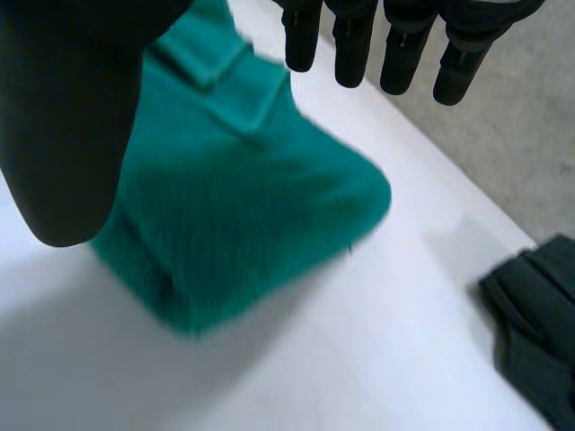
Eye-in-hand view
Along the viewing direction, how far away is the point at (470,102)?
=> Its depth is about 23.1 inches.
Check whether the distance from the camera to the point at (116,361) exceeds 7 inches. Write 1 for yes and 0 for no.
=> 0
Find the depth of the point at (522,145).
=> Roughly 22.1 inches from the viewpoint.
